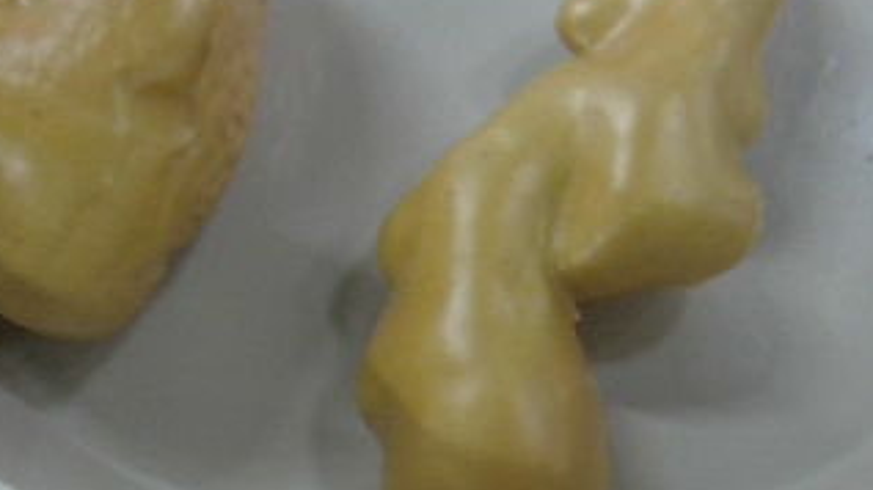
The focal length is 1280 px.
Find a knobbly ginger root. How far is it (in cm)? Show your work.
Position in the image: (607, 183)
Edges: (468, 136), (716, 274)
Apparent size = √((716 − 468)² + (274 − 136)²) = 284 px
Real size ≈ 4.7 cm
Distance = focal length × real size / apparent size = 1280 × 4.7 / 284 = 21.2 cm
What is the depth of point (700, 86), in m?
0.20
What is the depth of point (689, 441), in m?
0.22
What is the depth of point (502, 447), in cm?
18.6
